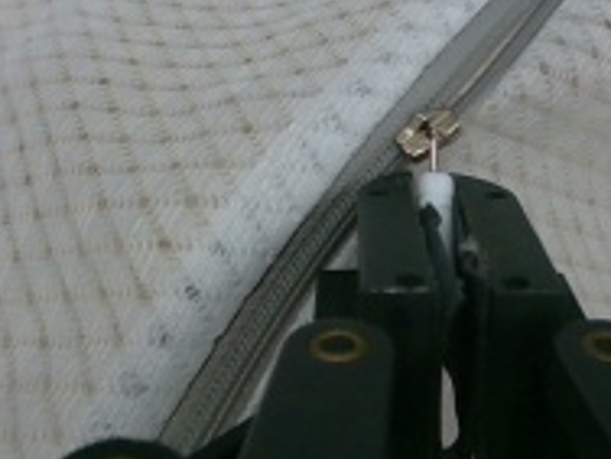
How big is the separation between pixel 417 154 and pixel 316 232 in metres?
0.02

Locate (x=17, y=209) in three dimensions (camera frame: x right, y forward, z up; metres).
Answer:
(-0.054, 0.139, 0.004)

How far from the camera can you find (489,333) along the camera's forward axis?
0.07m

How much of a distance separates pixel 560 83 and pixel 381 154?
2.00 inches

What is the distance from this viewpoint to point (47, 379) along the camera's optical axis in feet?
0.39

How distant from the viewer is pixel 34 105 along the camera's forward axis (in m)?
0.14

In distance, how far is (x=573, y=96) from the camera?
14.0cm

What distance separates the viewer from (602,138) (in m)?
0.15

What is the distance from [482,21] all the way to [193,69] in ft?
0.18

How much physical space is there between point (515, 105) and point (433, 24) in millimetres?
34

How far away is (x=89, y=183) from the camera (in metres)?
0.14

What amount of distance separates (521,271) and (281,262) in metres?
0.04

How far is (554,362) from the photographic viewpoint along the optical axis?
67 millimetres

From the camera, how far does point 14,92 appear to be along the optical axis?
0.15 metres

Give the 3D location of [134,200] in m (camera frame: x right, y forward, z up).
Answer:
(-0.029, 0.124, 0.005)

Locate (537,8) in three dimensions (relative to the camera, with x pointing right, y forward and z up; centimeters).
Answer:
(4.5, 13.1, 4.3)

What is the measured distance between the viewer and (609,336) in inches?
2.70
